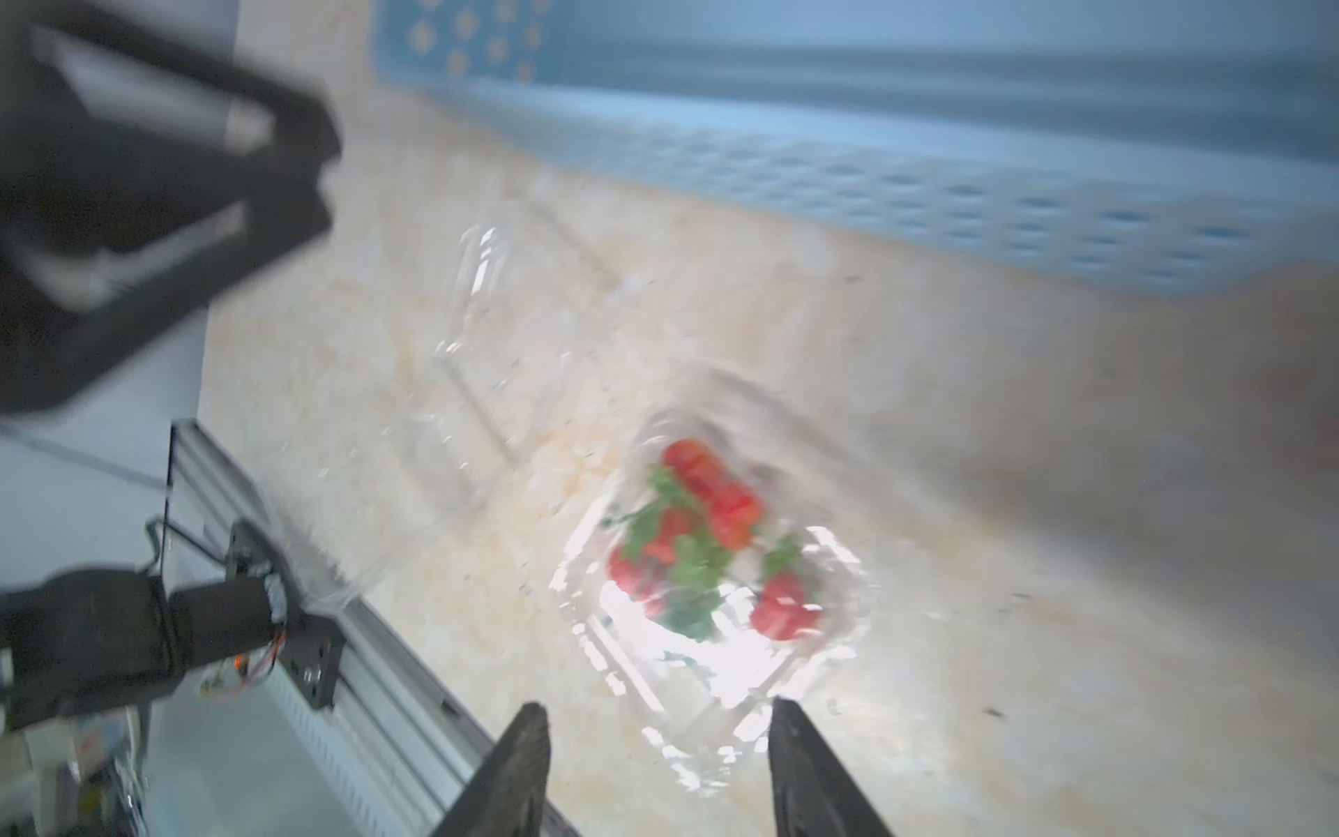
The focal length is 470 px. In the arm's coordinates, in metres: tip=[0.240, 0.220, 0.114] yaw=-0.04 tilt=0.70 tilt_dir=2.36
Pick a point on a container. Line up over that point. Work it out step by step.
Container: pixel (713, 597)
Going straight down, the gripper lands at: (803, 575)
Error right in the image ≈ -0.037 m
Error up in the image ≈ -0.014 m
Image right, in the arm's axes = (cos(yaw), sin(yaw)) = (cos(-0.04), sin(-0.04)) = (0.999, -0.040)
Image up, in the arm's axes = (-sin(yaw), cos(yaw)) = (0.040, 0.999)
Move = error right * image right + error up * image up = -0.037 * (0.999, -0.040) + (-0.014) * (0.040, 0.999) = (-0.038, -0.013) m
Target = tip + move = (0.240, 0.220) + (-0.038, -0.013) = (0.202, 0.207) m
Distance to move = sqrt((-0.038)^2 + (-0.013)^2) = 0.040 m
Lined up before moving (within 0.02 m)? 0.040 >= 0.02, so no
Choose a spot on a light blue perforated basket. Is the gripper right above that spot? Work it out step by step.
Light blue perforated basket: pixel (1104, 97)
Going straight down, the gripper lands at: (803, 575)
Error right in the image ≈ 0.083 m
Error up in the image ≈ 0.139 m
Image right, in the arm's axes = (cos(yaw), sin(yaw)) = (cos(-0.04), sin(-0.04)) = (0.999, -0.040)
Image up, in the arm's axes = (-sin(yaw), cos(yaw)) = (0.040, 0.999)
Move = error right * image right + error up * image up = 0.083 * (0.999, -0.040) + 0.139 * (0.040, 0.999) = (0.088, 0.136) m
Target = tip + move = (0.240, 0.220) + (0.088, 0.136) = (0.328, 0.356) m
Distance to move = sqrt(0.088^2 + 0.136^2) = 0.162 m
Lined up (within 0.02 m)? 0.162 >= 0.02, so no
